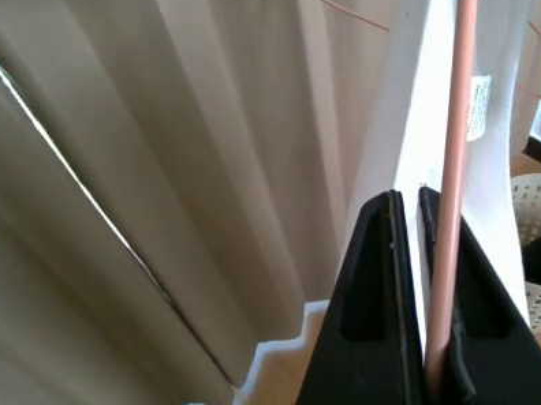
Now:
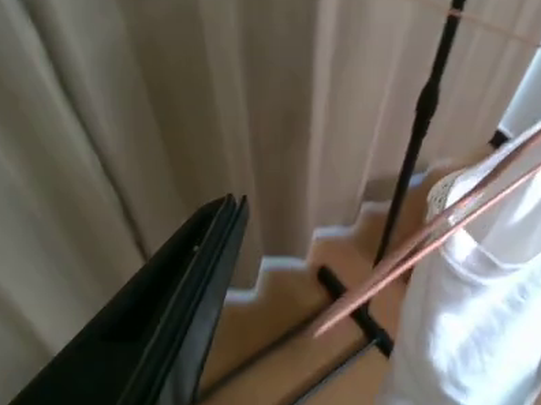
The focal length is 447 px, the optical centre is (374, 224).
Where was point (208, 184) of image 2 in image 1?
[235, 237]
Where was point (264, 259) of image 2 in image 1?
[306, 306]
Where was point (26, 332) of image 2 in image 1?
[86, 398]
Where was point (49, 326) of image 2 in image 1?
[106, 391]
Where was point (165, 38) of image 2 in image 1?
[167, 106]
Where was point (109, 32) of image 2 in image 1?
[113, 109]
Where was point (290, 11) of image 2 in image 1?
[283, 59]
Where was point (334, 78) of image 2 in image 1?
[342, 115]
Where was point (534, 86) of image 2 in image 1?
out of view
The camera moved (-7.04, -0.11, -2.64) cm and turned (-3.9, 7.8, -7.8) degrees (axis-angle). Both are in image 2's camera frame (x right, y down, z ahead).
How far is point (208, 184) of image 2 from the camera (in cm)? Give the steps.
Same point in image 1: (235, 237)
Lens distortion: small
With the camera's turn undone = (235, 237) rotated by (3.9, -7.8, 7.8) degrees = (166, 182)
Disparity in x = 166 - 208 = -42 px
Pixels from centre = 166 - 374 = -208 px
Depth = (focal length * move right - pixels from centre * move ahead) / disparity = (447 * (-7.04) - (-208) * (-2.64)) / (-42) = (-3146.88 - 549.12) / (-42) = -3696 / (-42) = 88.0 cm
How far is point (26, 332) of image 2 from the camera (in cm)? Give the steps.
Same point in image 1: (86, 398)
Lens distortion: small
With the camera's turn undone = (86, 398) rotated by (3.9, -7.8, 7.8) degrees = (-23, 333)
Disparity in x = -23 - 26 = -49 px
Pixels from centre = -23 - 374 = -397 px
Depth = (focal length * move right - pixels from centre * move ahead) / disparity = (447 * (-7.04) - (-397) * (-2.64)) / (-49) = (-3146.88 - 1048.08) / (-49) = -4194.96 / (-49) = 85.6 cm
